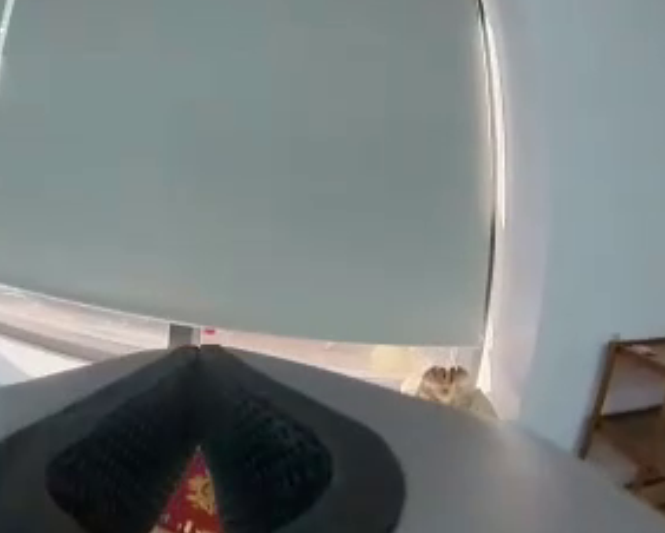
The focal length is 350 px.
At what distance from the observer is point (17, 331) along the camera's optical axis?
40.30 inches

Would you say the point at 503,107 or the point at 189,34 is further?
the point at 503,107

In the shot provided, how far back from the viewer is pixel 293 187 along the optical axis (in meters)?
0.979

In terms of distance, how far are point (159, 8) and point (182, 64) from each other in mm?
228

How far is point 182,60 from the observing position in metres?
0.866

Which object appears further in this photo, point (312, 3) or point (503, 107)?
point (503, 107)

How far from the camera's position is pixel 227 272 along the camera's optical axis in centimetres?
99.4

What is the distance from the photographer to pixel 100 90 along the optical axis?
0.840 m

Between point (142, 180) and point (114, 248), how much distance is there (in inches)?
9.08

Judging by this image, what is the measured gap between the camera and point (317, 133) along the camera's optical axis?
0.963 m

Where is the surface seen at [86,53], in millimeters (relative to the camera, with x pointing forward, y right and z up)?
(807, -755, 668)

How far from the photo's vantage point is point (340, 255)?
1.030 metres

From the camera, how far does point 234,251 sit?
986 mm

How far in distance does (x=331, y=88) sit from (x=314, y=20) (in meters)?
0.221

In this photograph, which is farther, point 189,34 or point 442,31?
point 442,31

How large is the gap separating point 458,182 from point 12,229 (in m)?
1.424

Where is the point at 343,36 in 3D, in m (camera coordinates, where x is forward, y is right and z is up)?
(0.928, 0.070, 0.652)

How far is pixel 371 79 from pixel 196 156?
21.81 inches

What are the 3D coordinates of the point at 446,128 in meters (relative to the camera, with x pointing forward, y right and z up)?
(1.019, 0.346, 0.376)

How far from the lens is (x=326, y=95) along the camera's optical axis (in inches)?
37.36

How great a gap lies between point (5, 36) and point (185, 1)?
0.737 metres
